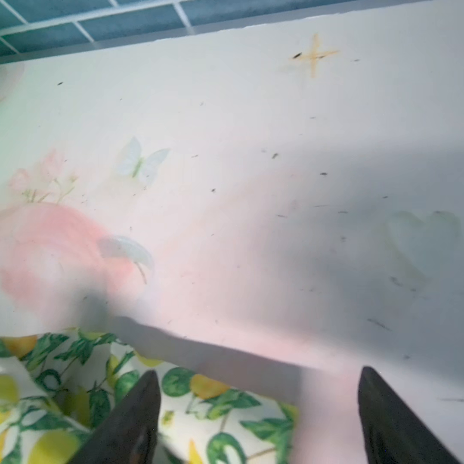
How far forward, along the gripper's axis, is the lemon-print skirt from the tips of the jaws? (in cm) Answer: 4.0
For a straight-on approach to the lemon-print skirt, what lateral and vertical repositioning does the gripper need first? (in cm) Use signs: + is right and up. Answer: (-10.9, -5.7)
